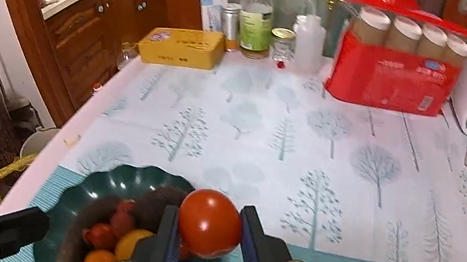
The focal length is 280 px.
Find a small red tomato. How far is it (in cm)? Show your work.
Location: (209, 225)
Opposite edges: (179, 225), (240, 220)
Span in pixels = sqrt((240 - 179)^2 + (225 - 220)^2) = 61 px
True span: about 2.5 cm
Distance from the camera = focal length * true span / span in pixels = 280 * 2.5 / 61 = 11.5 cm
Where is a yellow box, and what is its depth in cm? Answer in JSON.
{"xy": [194, 49], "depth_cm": 57.9}
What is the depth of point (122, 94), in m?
0.552
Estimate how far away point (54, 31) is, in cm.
112.2
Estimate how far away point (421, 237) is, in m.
0.303
